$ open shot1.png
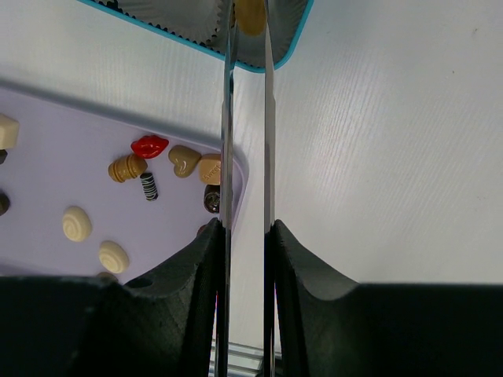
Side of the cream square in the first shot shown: left.
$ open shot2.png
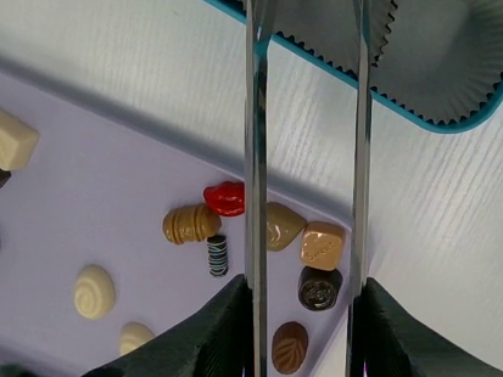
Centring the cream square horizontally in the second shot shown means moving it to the right.
